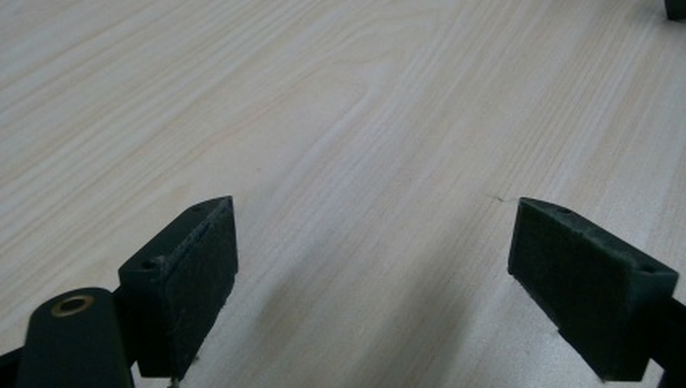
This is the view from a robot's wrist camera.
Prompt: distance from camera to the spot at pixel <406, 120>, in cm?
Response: 15.5 cm.

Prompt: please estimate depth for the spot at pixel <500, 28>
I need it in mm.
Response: 182 mm.

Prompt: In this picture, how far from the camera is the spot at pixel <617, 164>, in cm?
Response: 14.3 cm.

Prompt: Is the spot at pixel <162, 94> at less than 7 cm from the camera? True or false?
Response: False.

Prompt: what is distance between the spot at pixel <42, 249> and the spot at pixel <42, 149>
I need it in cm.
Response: 4.9 cm.

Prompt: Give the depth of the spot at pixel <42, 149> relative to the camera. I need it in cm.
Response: 15.0 cm.

